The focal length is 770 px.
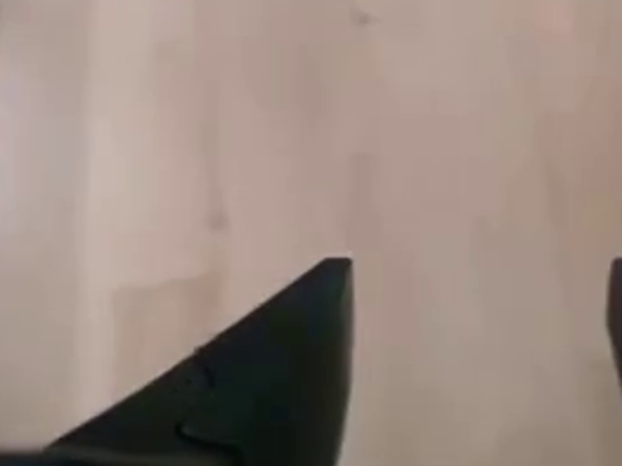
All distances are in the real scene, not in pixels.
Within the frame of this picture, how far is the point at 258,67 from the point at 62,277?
0.088 meters

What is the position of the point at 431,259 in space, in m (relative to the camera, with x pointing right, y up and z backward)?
(0.033, -0.007, -0.207)

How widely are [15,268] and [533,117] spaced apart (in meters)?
0.166

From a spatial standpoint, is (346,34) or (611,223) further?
(346,34)

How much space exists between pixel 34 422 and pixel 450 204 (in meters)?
0.133

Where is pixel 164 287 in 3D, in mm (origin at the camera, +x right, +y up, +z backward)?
(-41, -15, -234)

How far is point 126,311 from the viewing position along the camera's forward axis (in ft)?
0.774

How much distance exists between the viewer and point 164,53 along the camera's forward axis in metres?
0.262

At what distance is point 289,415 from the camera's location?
0.246 ft

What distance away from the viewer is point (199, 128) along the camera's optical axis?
9.72 inches

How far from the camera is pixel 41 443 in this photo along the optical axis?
233mm

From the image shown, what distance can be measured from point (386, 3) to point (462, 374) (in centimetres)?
11.7

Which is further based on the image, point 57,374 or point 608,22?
point 57,374

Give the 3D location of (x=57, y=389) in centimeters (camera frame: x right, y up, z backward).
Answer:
(-7.1, -4.4, -23.6)

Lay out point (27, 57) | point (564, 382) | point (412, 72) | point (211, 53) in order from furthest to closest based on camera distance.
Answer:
1. point (27, 57)
2. point (211, 53)
3. point (412, 72)
4. point (564, 382)

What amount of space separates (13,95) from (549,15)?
0.608ft

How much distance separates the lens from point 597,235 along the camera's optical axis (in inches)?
7.56

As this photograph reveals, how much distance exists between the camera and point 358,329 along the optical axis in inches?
8.21

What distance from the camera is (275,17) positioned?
250 mm

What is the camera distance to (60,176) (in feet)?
0.857

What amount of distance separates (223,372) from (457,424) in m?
0.130

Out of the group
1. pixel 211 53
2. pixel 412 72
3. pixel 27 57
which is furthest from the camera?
pixel 27 57

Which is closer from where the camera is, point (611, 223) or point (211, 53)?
point (611, 223)
